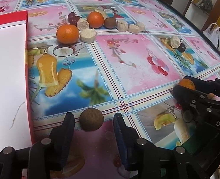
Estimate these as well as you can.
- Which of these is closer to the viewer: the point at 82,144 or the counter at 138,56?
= point at 82,144
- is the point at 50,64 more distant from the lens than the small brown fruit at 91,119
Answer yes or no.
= yes
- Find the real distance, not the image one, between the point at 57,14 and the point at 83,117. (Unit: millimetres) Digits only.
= 243
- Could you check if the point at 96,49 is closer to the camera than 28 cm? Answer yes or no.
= yes
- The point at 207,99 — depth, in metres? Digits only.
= 0.135
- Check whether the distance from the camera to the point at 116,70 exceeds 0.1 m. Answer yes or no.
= yes
